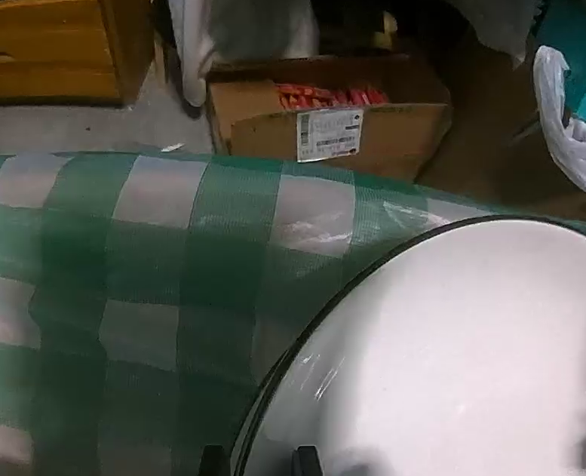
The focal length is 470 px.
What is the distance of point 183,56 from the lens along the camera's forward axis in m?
0.48

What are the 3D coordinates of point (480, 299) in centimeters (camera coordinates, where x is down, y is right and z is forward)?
(1.5, 5.3, 12.1)

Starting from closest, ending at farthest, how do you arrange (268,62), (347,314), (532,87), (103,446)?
(347,314)
(103,446)
(532,87)
(268,62)

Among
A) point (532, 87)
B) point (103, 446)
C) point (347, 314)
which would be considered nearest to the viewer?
point (347, 314)

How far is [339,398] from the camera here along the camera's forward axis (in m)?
0.11

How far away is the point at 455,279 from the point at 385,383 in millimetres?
34

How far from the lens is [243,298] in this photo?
0.542 feet

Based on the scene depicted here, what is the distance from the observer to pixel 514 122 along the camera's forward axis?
1.343 ft

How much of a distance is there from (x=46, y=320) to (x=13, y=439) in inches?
1.93

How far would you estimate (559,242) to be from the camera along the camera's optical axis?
119mm

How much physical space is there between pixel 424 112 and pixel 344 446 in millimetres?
457

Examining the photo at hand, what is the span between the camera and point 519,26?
0.36 m

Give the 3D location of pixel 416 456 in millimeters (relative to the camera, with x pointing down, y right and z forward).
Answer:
(62, 37, 121)

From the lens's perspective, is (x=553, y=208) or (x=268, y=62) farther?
(x=268, y=62)

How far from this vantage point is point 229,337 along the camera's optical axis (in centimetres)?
16.3

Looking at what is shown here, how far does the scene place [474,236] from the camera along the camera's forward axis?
0.12 metres

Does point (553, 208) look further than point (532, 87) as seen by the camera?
Yes

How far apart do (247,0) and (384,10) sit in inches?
9.93

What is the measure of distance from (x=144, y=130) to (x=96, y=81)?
104 millimetres

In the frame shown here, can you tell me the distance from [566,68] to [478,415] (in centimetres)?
32.1

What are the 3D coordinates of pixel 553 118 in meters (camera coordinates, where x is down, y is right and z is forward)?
(-0.107, 0.208, 0.323)

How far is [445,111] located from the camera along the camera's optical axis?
504 millimetres

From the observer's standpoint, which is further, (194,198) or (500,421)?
(194,198)
